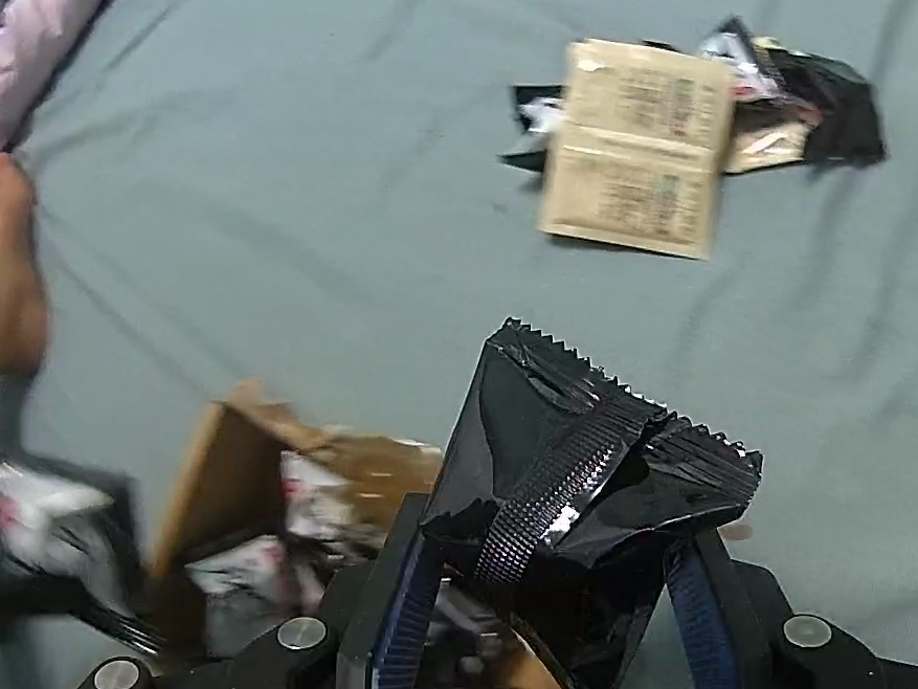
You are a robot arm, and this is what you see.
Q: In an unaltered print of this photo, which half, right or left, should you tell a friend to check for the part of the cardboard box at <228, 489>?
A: Left
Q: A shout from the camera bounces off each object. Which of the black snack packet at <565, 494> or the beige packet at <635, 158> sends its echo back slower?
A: The beige packet
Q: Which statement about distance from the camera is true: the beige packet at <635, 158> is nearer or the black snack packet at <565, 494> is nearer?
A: The black snack packet is nearer
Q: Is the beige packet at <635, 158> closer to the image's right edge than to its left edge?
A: Yes
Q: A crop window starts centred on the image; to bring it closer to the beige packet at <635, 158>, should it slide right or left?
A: Right
